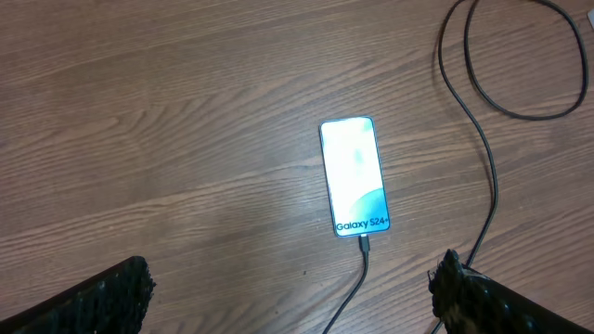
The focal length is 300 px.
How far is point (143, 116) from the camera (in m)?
0.41
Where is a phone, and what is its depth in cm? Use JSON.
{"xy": [349, 140], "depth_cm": 41.3}
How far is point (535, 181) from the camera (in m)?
0.43
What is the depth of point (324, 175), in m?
0.41
